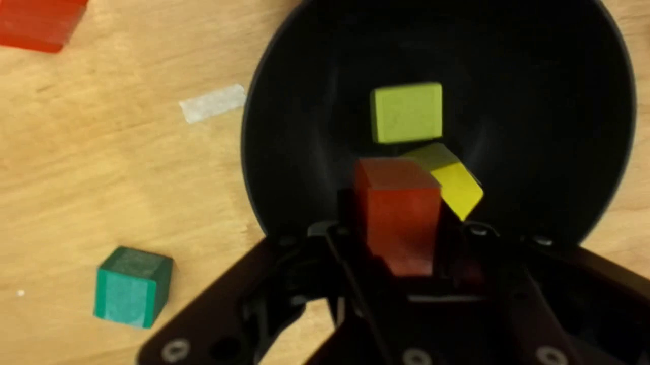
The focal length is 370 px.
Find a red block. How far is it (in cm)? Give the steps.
Position in the image: (404, 228)
Edge pixels: (361, 218), (440, 217)
Size in the image = √((440 - 361)² + (218 - 217)²) = 79 px
True size ≈ 3.0 cm
Depth = focal length · true size / size in the image = 370 · 3.0 / 79 = 14.1 cm
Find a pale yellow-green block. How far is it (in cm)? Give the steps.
Position in the image: (408, 114)
Edge pixels: (371, 117), (442, 110)
Size in the image = √((442 - 371)² + (117 - 110)²) = 71 px
True size ≈ 3.6 cm
Depth = focal length · true size / size in the image = 370 · 3.6 / 71 = 18.8 cm
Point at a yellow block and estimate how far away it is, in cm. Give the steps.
Position in the image: (461, 188)
Edge pixels: (423, 148), (474, 207)
Size in the image = √((474 - 423)² + (207 - 148)²) = 78 px
True size ≈ 4.3 cm
Depth = focal length · true size / size in the image = 370 · 4.3 / 78 = 20.4 cm
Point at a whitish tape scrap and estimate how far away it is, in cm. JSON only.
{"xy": [214, 102], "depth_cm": 22.2}
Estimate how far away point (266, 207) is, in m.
0.180
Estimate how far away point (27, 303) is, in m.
0.276
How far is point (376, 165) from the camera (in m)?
0.158
